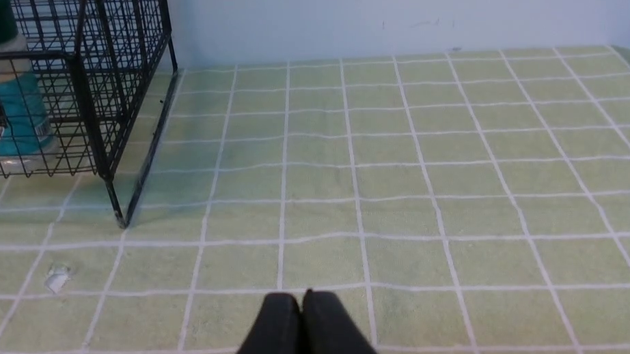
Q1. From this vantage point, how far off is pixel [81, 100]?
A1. About 34.7 cm

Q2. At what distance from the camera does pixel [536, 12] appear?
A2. About 63.3 cm

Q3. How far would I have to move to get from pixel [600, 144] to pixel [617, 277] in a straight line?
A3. About 15.4 cm

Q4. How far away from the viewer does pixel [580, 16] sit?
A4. About 63.9 cm

